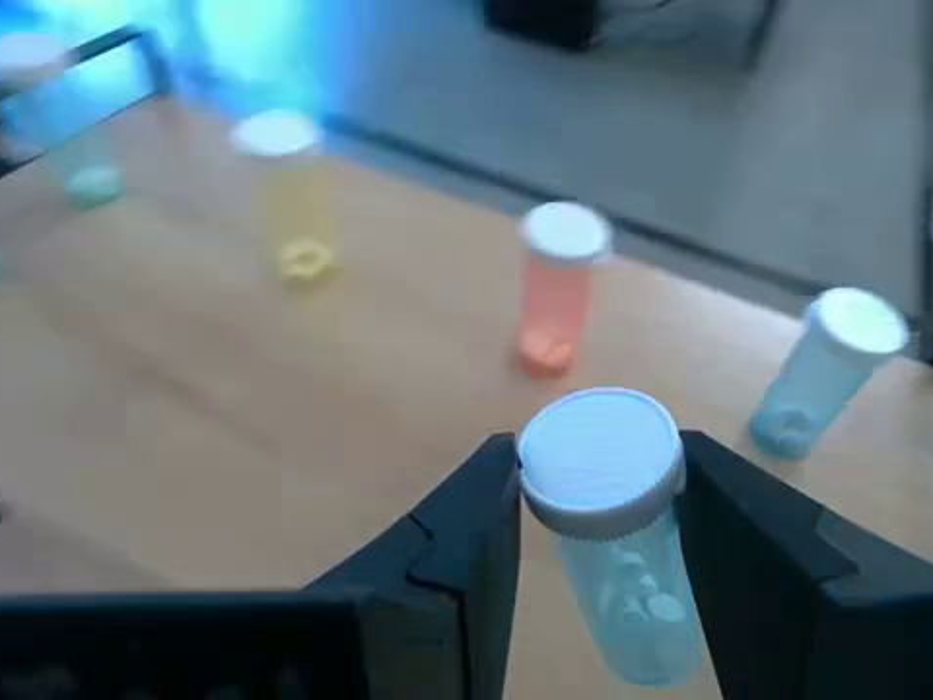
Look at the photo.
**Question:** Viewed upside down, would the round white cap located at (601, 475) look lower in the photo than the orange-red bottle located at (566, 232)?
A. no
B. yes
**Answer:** A.

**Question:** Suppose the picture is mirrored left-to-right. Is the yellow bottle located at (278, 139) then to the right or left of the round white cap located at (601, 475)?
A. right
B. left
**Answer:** A.

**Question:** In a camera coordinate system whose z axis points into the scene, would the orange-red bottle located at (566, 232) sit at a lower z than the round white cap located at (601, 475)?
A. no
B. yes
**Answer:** A.

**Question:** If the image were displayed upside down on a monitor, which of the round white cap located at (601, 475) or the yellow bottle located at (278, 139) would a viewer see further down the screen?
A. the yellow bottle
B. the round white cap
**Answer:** A.

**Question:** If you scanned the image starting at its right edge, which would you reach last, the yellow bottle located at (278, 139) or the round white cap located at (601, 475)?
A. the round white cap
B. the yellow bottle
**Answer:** B.

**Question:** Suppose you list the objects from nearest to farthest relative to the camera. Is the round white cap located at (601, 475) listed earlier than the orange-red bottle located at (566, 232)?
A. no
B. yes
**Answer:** B.

